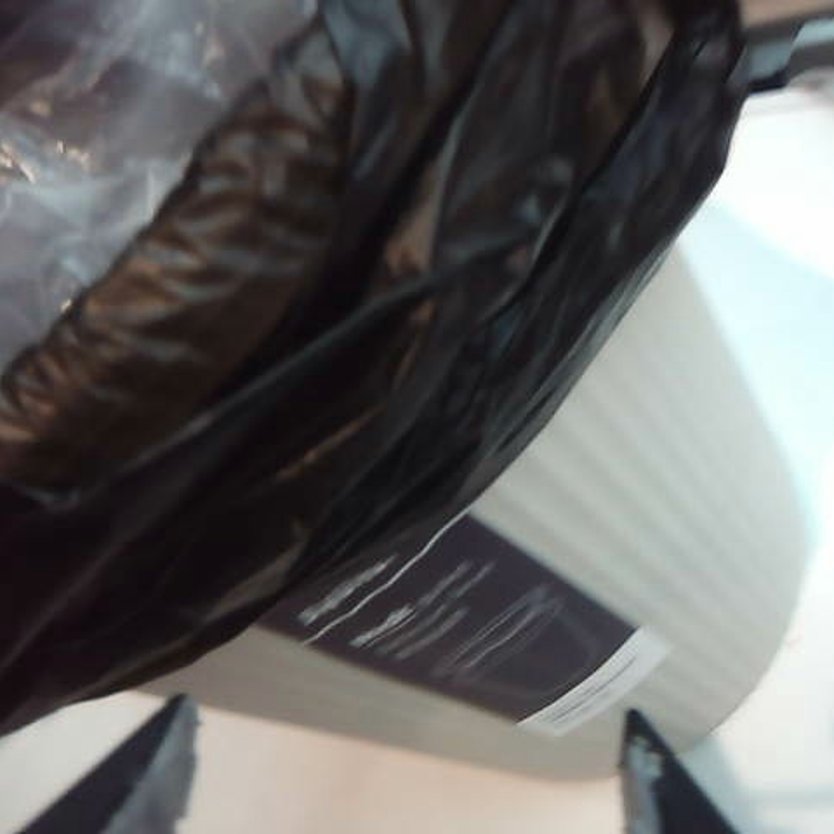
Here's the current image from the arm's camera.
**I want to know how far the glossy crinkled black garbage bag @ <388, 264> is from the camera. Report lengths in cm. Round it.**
10 cm

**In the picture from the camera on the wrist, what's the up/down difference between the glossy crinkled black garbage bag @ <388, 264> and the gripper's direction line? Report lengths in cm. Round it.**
up: 5 cm

